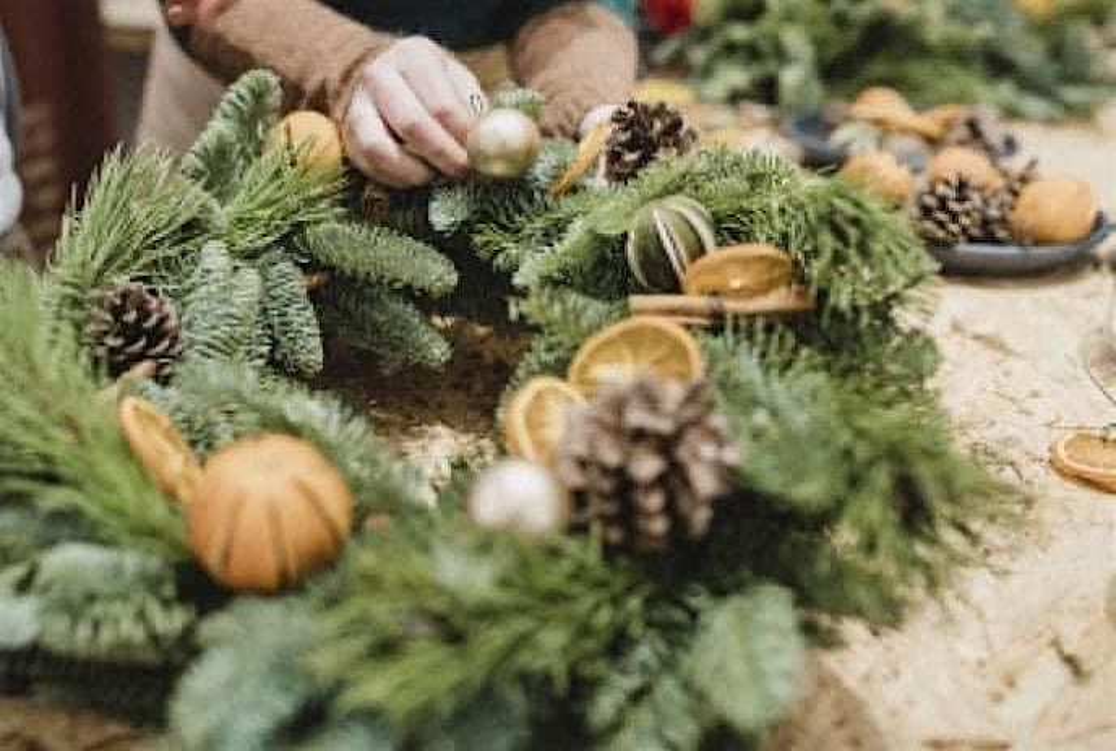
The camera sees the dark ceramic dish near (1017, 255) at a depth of 56.5 inches.
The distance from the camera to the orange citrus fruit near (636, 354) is 38.6 inches.
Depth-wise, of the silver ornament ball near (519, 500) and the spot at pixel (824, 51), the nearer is the silver ornament ball near (519, 500).
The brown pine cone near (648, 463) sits 34.2 inches from the camera.
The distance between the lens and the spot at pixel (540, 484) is 34.6 inches.
